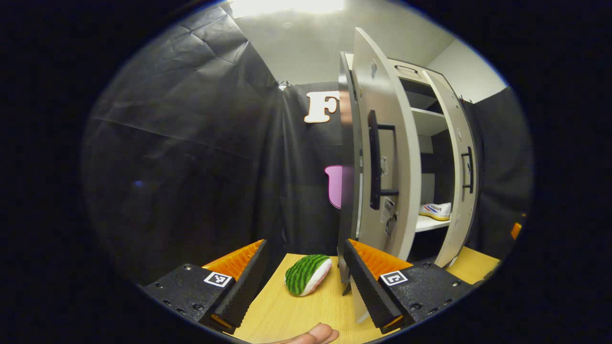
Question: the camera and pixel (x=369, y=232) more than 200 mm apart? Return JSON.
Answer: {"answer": true}

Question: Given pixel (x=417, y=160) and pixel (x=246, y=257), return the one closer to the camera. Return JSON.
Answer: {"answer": "pixel (x=246, y=257)"}

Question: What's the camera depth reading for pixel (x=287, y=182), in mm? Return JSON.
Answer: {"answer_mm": 935}

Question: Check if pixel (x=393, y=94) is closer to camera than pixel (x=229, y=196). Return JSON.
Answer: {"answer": true}

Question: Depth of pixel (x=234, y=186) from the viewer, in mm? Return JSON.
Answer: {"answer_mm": 486}

